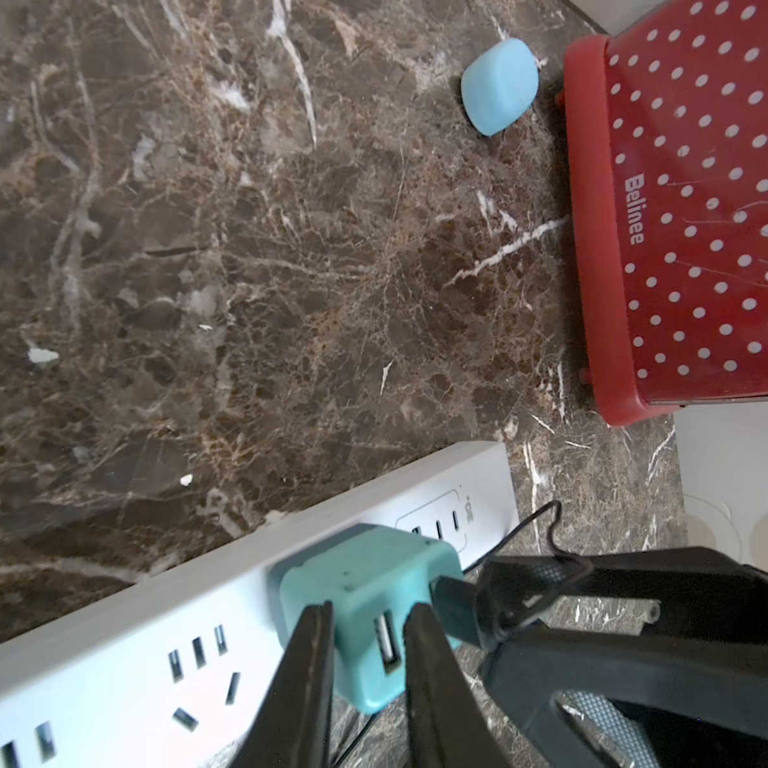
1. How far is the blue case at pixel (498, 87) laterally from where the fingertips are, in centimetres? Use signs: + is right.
7.8
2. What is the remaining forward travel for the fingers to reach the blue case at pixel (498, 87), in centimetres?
23.5
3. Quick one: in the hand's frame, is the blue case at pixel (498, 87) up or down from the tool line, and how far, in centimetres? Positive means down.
-11.9
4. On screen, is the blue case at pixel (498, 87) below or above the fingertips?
above
